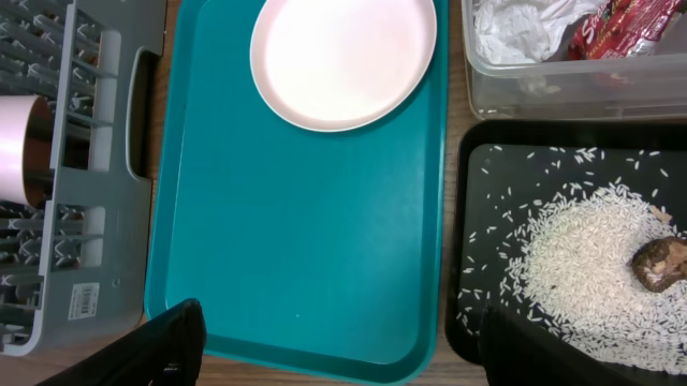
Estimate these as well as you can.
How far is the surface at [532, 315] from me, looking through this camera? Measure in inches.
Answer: 11.1 inches
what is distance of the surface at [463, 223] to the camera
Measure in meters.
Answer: 0.304 meters
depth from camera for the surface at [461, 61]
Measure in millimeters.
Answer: 318 millimeters
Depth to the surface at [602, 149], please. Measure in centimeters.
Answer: 28.0 centimeters
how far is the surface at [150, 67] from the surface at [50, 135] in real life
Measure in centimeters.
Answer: 13.5 centimeters
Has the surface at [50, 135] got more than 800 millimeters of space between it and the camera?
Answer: nope
